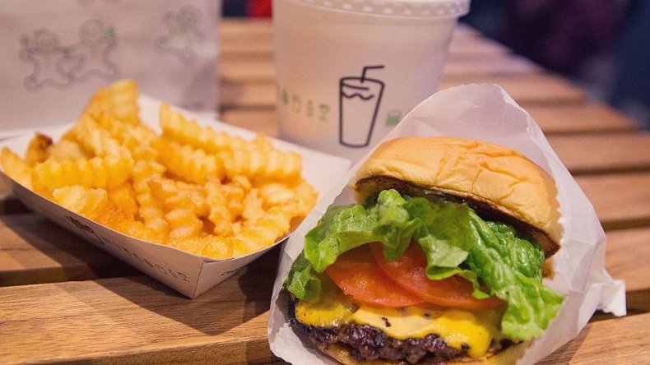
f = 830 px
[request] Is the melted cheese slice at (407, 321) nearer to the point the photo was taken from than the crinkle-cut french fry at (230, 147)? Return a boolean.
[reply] true
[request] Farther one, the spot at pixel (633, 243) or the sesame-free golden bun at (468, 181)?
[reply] spot at pixel (633, 243)
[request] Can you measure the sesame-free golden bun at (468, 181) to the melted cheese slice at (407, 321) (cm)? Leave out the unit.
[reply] 7.4
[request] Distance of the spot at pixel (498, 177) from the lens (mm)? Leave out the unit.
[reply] 398
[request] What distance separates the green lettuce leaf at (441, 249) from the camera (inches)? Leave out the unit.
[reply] 15.3
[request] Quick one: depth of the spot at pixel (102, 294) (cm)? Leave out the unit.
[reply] 42.6
